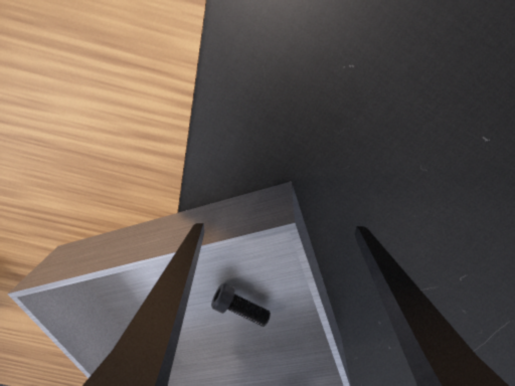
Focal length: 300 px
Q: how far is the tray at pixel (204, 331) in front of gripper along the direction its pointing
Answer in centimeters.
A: 2.9 cm
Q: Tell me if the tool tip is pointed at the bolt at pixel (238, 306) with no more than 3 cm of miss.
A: nope
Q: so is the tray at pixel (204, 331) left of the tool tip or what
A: yep
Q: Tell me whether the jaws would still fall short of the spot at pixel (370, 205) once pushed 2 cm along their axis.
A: yep
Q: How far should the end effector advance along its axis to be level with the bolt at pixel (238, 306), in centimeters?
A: 1.8 cm
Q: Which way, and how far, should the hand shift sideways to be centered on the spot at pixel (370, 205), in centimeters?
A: right: 4.8 cm
